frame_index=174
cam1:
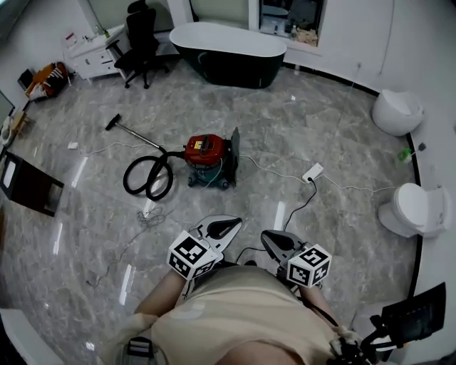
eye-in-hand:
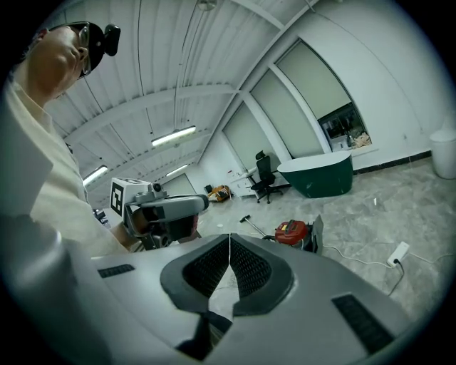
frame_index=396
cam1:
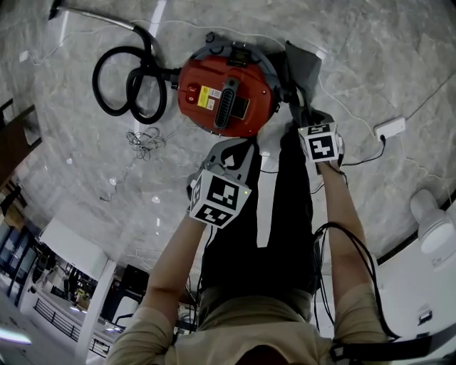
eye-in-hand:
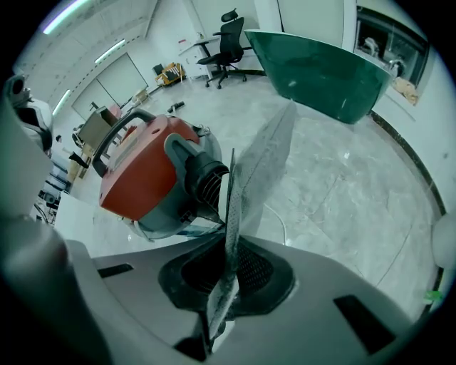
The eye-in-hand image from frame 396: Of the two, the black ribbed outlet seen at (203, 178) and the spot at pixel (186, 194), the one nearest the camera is the black ribbed outlet seen at (203, 178).
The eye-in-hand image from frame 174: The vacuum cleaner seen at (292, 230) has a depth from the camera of 2.4 feet.
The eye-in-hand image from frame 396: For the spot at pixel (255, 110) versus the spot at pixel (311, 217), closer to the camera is the spot at pixel (311, 217).
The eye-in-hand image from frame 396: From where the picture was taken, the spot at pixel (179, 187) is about 0.5 feet away.
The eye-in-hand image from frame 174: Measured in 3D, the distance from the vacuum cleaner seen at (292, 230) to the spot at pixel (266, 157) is 7.3 feet.
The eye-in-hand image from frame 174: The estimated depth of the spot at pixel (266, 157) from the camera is 8.7 feet.
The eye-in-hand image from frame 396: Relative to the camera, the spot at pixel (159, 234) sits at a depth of 0.6 feet.
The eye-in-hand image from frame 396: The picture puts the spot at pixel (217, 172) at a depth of 0.4 feet.
